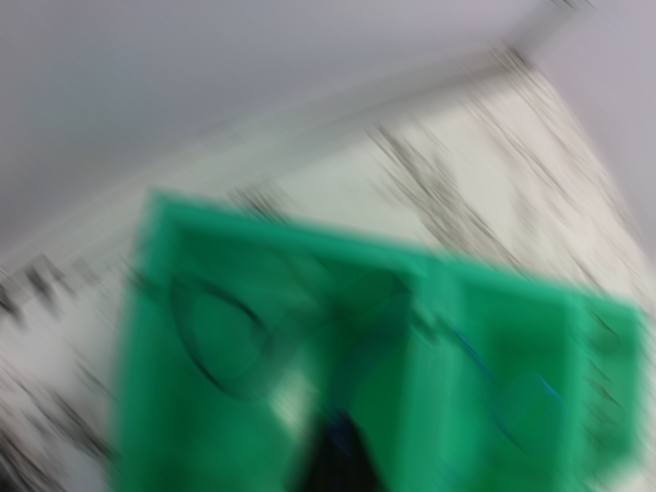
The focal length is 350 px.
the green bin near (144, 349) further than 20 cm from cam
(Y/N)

N

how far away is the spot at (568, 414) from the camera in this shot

roughly 16.2 cm

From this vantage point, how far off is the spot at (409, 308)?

roughly 14.5 cm

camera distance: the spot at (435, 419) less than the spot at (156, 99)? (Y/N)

Y

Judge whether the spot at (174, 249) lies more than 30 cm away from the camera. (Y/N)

N

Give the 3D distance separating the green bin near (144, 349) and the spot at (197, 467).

roughly 10.7 cm

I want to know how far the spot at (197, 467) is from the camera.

roughly 16.1 cm

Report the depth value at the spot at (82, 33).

roughly 10.1 cm

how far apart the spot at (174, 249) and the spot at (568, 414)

roughly 23.2 cm

